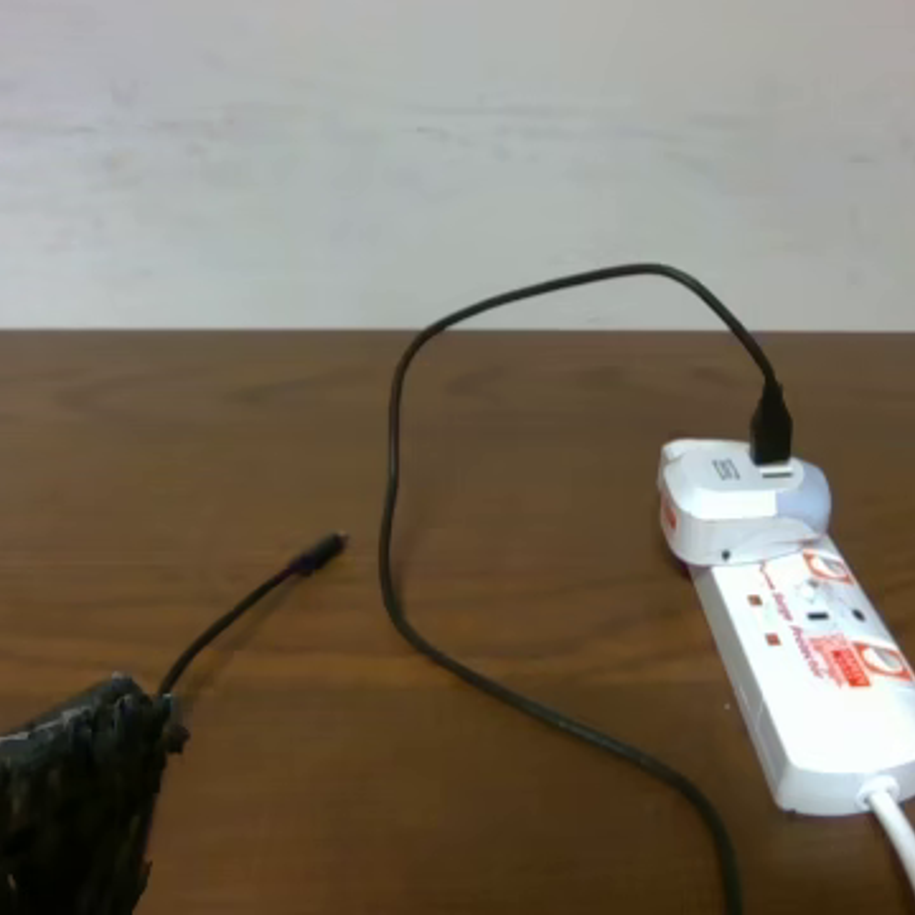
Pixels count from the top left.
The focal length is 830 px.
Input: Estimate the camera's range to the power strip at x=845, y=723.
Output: 274 millimeters
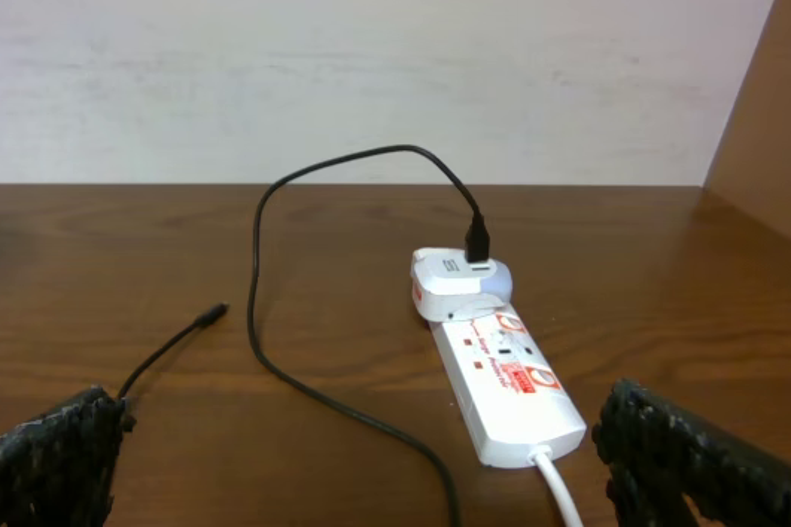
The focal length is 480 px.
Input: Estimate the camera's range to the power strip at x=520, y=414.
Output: 274 millimeters
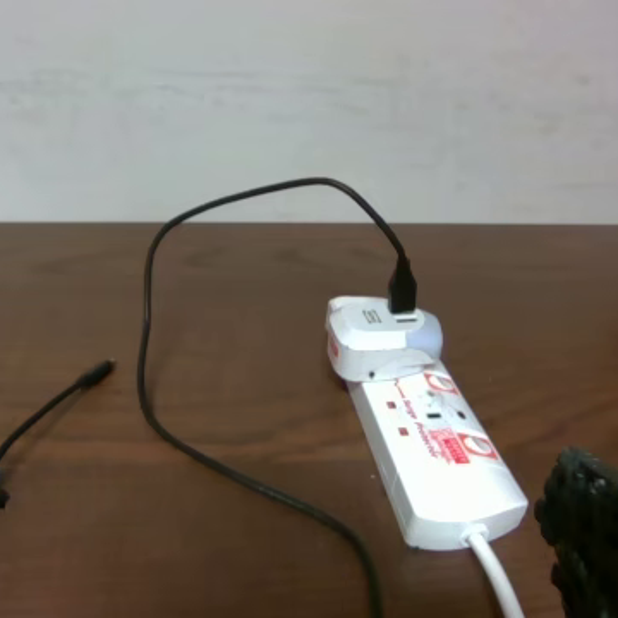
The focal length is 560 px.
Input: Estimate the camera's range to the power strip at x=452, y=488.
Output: 274 millimeters
